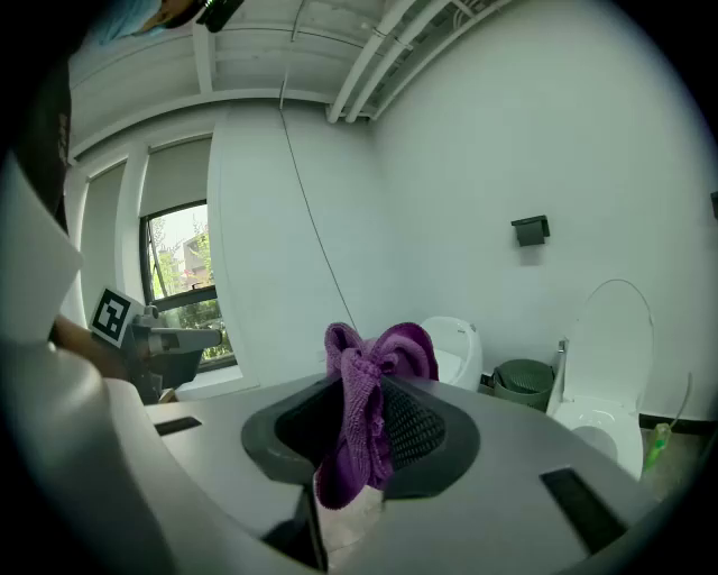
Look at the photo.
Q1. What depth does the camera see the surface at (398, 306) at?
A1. Roughly 5.3 feet

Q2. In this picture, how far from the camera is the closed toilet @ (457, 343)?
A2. Roughly 2.8 feet

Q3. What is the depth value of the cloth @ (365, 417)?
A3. Roughly 0.3 feet

